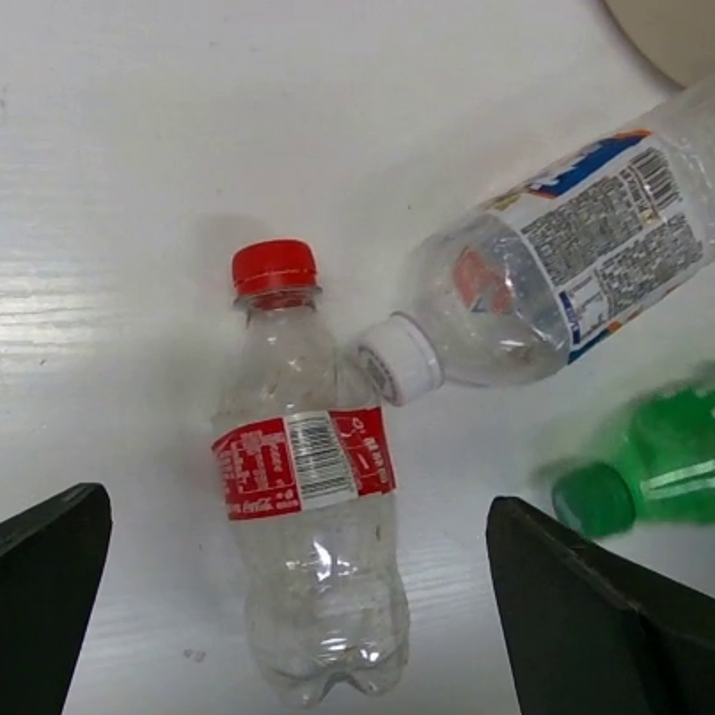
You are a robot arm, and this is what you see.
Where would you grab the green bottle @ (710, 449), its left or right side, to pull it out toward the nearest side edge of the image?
right
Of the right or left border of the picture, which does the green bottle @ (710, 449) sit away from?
left
